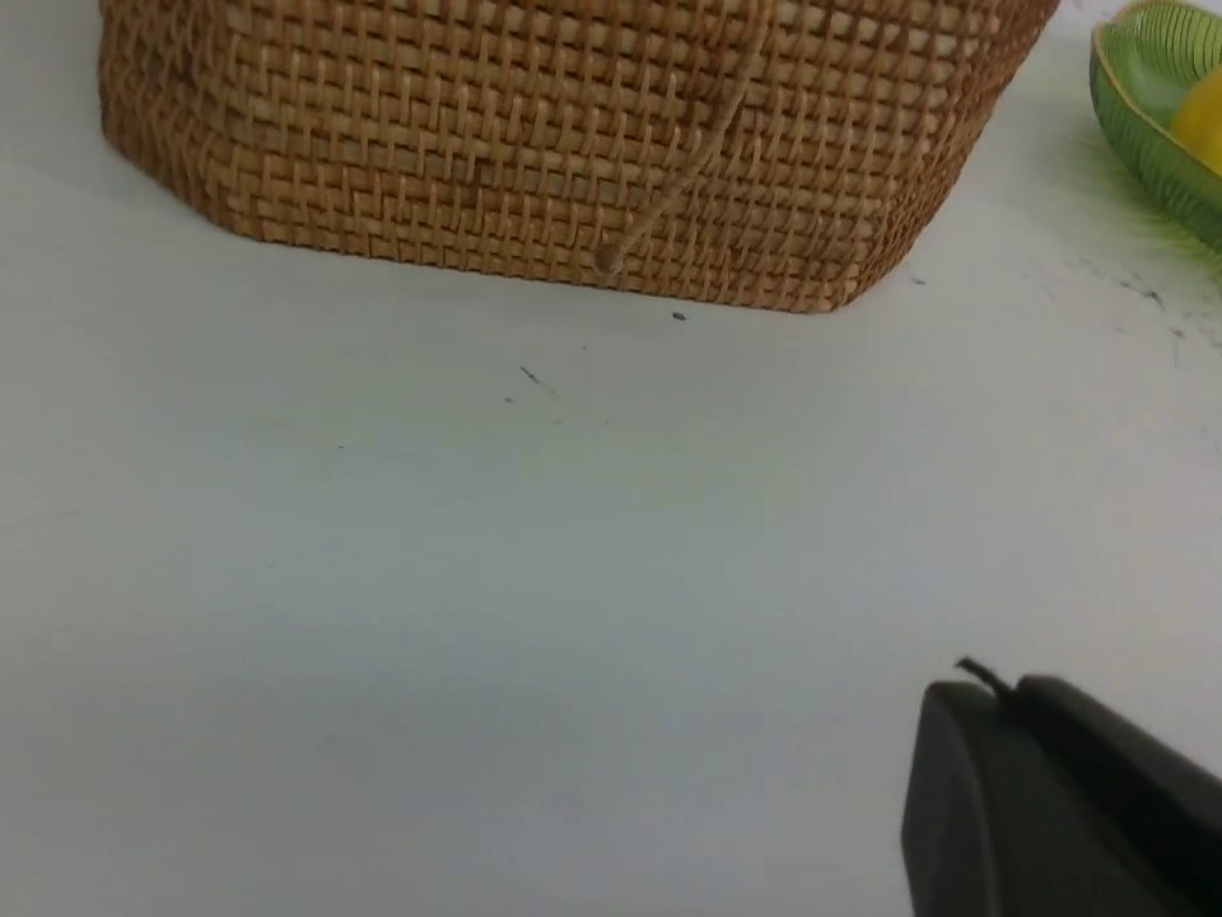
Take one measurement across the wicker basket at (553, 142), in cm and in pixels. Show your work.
Physical size ≈ 24.0 cm
Opposite edges: (122, 156), (968, 156)
Apparent size = 968 - 122 = 846 px
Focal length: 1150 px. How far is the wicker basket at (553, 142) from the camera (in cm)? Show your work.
Depth = focal length · physical size / apparent size = 1150 · 24.0 / 846 = 32.6 cm
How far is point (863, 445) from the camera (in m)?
0.34
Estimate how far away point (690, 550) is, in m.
0.28
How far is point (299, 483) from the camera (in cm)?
26.3
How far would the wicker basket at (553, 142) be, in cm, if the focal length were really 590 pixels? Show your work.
Depth = focal length · physical size / apparent size = 590 · 24.0 / 846 = 16.7 cm
